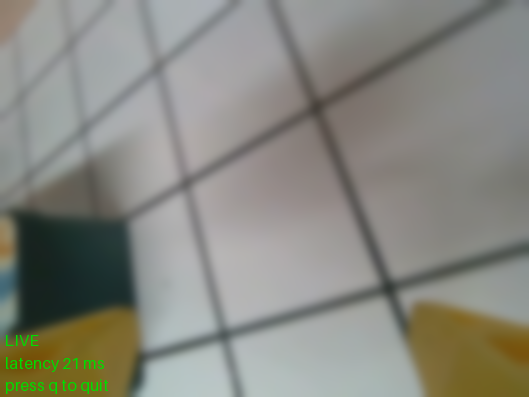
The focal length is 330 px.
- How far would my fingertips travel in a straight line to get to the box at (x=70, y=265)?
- Roughly 16.0 cm.
